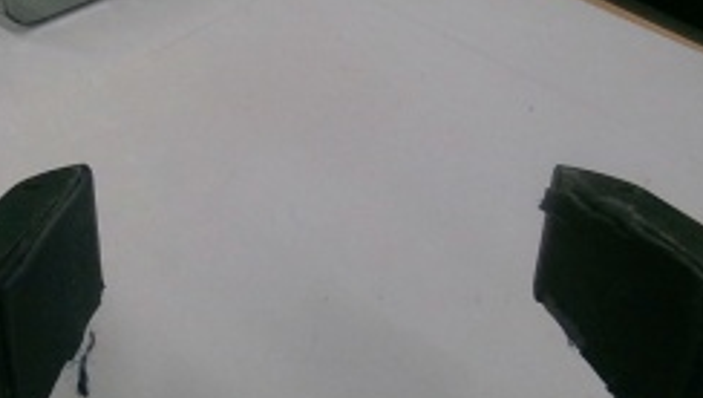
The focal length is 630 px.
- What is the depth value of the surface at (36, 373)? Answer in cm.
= 7.2
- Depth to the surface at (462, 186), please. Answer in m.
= 0.229
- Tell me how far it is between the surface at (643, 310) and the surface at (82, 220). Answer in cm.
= 7.7
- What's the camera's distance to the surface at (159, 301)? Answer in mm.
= 148
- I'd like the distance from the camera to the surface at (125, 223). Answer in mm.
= 161
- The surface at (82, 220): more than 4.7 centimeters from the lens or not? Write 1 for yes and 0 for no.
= 1
